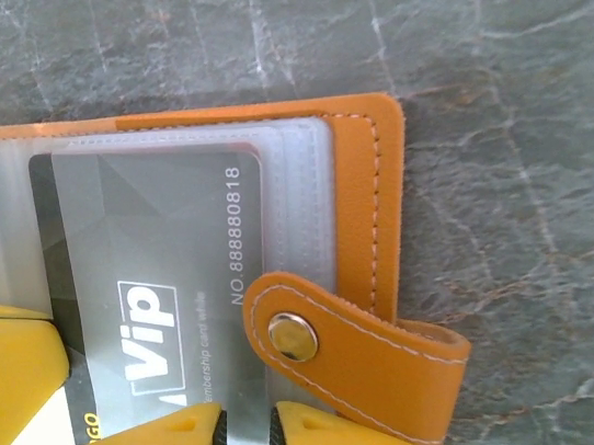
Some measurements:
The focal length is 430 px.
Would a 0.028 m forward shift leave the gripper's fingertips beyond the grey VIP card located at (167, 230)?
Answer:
Yes
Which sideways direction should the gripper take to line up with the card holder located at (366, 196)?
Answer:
Right
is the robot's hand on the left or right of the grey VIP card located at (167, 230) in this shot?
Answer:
Right
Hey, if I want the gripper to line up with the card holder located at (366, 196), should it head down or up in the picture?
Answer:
Up
